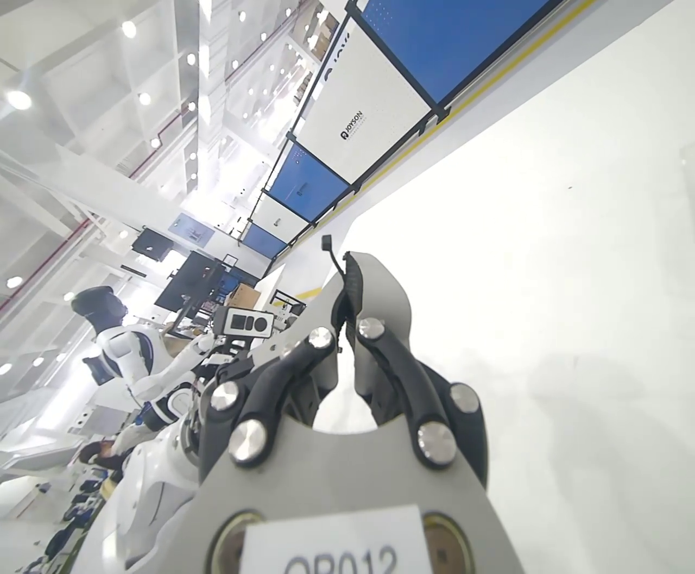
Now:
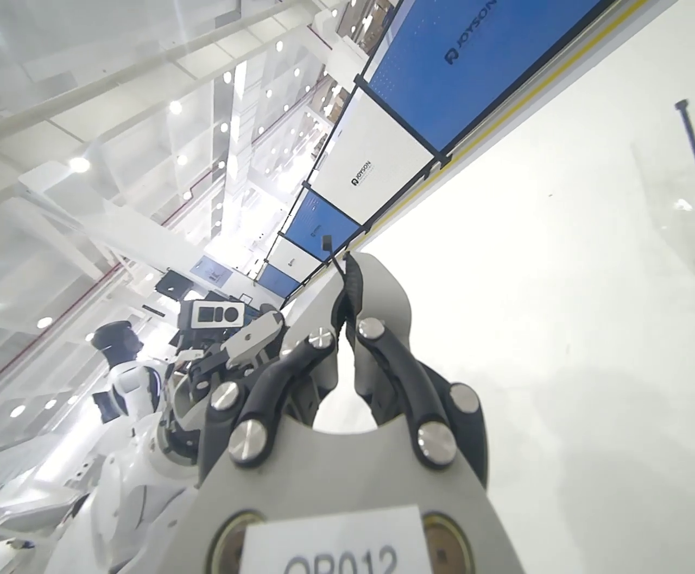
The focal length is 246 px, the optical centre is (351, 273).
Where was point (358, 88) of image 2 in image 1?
[350, 18]
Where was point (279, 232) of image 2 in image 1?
[263, 189]
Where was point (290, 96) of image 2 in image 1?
[267, 21]
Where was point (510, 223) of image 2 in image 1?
[522, 215]
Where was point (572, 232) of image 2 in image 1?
[589, 236]
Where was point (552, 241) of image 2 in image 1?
[567, 243]
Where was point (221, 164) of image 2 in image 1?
[192, 105]
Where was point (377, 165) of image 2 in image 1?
[369, 116]
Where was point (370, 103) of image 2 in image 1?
[363, 38]
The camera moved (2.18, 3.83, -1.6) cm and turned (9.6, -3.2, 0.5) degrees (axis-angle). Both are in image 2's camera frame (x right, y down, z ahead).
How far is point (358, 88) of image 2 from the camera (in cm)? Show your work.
Match in image 1: (350, 18)
Lens distortion: small
With the camera's turn undone = (350, 18) rotated by (-9.6, 3.2, -0.5) degrees = (361, 91)
Shift in x = 361 - 358 = 3 px, too small to triangulate
Depth by eye ~ 209.1 cm
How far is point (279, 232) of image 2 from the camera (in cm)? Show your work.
Match in image 1: (263, 189)
Lens distortion: small
With the camera's turn undone = (263, 189) rotated by (-9.6, 3.2, -0.5) degrees = (281, 235)
Shift in y = 235 - 232 = 3 px, too small to triangulate
Depth by eye ~ 397.5 cm
